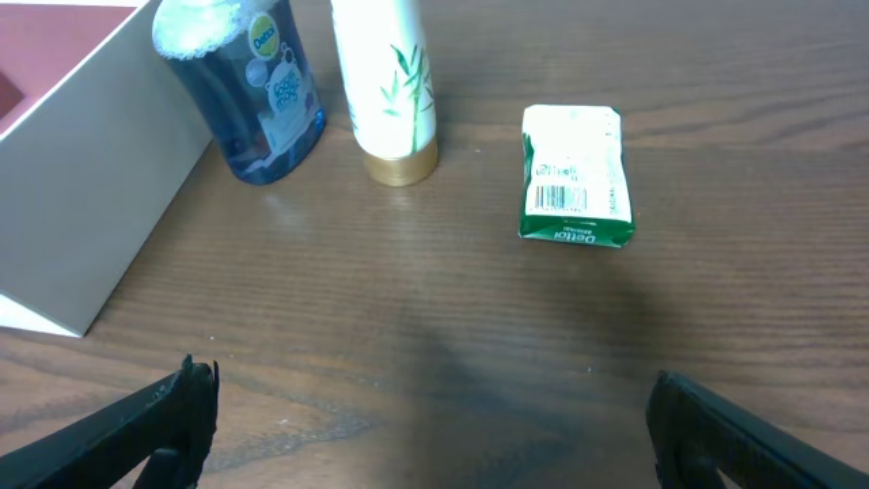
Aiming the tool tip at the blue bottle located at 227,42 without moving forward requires 10 cm to the left and 7 cm up.
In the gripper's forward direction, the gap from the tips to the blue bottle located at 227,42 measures 16 cm.
